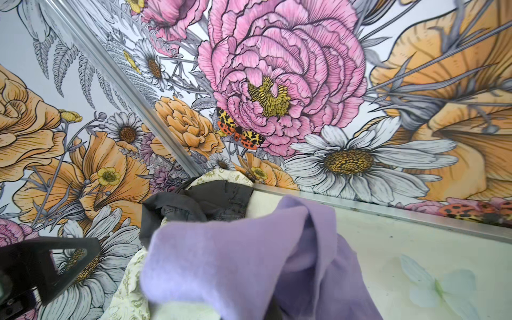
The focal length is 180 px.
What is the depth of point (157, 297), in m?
0.09
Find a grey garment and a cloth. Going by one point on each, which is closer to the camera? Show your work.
Grey garment: pixel (219, 191), depth ≈ 63.5 cm
Cloth: pixel (128, 307), depth ≈ 49.2 cm
Comparison: 49.2 < 63.5
Answer: cloth
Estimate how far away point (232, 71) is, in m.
0.39
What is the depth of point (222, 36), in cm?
34.2
